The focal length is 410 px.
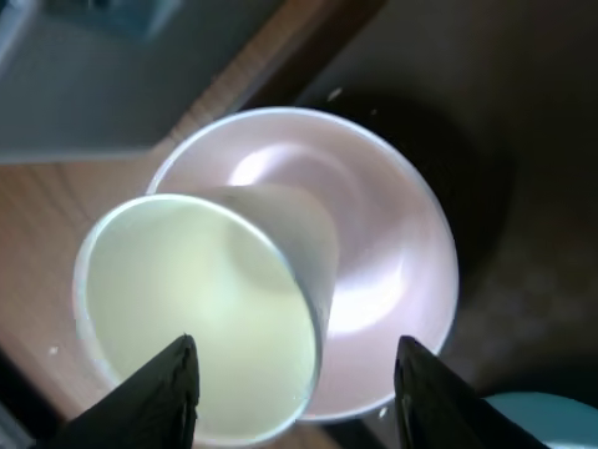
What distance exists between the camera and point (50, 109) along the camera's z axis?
12.4 centimetres

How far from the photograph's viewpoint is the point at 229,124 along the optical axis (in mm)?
150

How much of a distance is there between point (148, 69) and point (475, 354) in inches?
7.12

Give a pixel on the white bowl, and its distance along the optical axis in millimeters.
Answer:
[383, 275], 167 millimeters

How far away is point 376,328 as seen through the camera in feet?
0.535

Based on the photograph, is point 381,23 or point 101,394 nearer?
point 381,23

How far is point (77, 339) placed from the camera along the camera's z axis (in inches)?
9.47

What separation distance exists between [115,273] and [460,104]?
0.142 meters

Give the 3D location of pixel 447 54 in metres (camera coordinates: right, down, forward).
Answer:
(0.058, -0.066, 0.157)

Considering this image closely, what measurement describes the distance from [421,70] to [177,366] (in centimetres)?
14.1

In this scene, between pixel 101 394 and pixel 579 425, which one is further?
pixel 101 394

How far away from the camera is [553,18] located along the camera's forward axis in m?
0.146

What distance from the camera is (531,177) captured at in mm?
161

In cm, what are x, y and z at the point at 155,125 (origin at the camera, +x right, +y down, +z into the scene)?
(-6.4, -4.4, 17.9)

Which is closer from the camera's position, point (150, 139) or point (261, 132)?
point (261, 132)

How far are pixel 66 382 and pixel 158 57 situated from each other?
0.216 meters

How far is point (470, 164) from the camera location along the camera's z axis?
0.165 metres

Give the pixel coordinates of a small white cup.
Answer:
(197,326)

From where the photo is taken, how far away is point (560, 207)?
16.2cm
